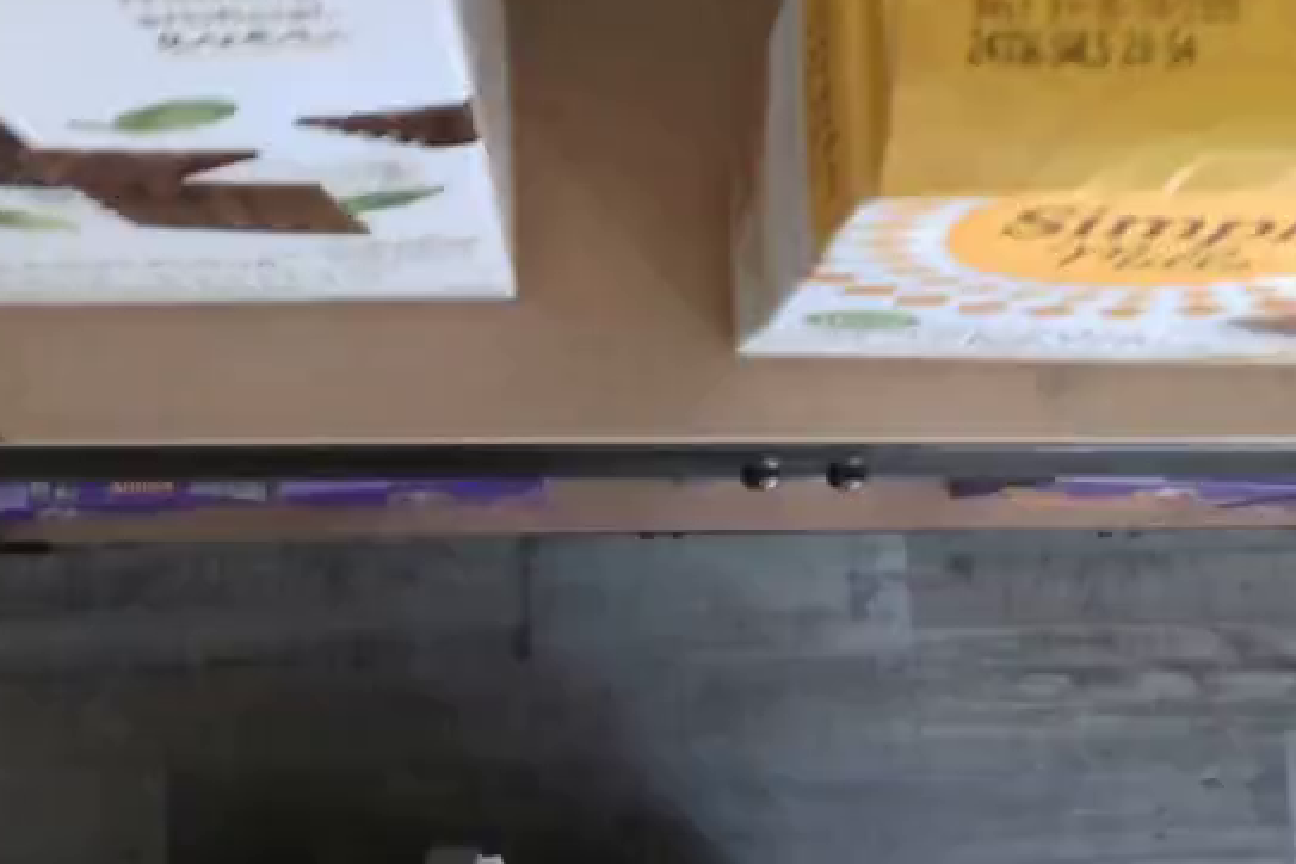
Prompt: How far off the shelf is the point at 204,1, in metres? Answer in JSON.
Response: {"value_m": 0.163}

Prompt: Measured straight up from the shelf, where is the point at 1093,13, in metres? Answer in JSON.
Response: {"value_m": 0.137}

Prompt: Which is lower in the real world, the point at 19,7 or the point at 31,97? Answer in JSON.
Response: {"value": "point at 31,97"}

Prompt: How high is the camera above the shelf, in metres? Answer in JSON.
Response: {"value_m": 0.294}

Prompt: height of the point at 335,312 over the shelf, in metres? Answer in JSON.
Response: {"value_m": 0.000}

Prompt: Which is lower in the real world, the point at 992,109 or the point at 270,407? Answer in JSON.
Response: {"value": "point at 270,407"}

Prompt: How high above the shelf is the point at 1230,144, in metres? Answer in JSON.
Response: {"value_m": 0.134}

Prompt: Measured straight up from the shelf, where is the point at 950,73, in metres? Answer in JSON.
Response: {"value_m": 0.136}

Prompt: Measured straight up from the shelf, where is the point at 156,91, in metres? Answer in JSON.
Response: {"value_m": 0.139}

